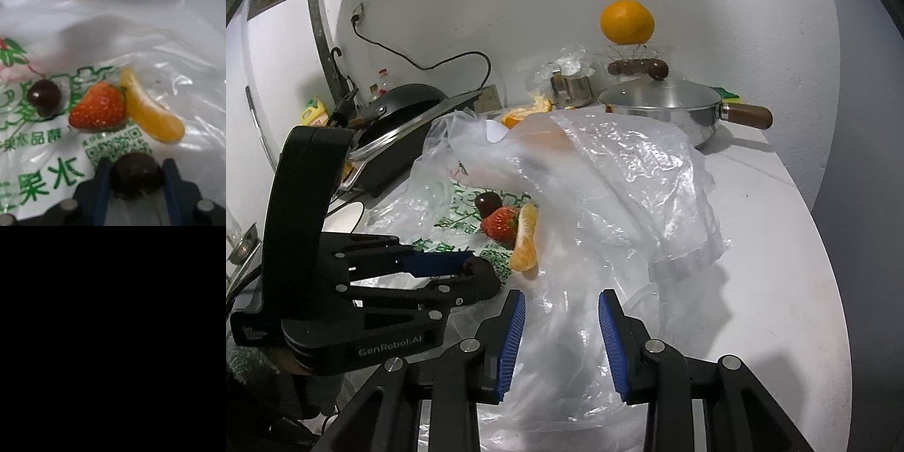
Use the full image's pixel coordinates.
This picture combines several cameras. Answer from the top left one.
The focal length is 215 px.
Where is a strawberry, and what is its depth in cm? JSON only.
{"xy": [99, 108], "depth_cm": 13.1}
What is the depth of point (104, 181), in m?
0.10
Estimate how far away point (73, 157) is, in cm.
13.9
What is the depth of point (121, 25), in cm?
14.2
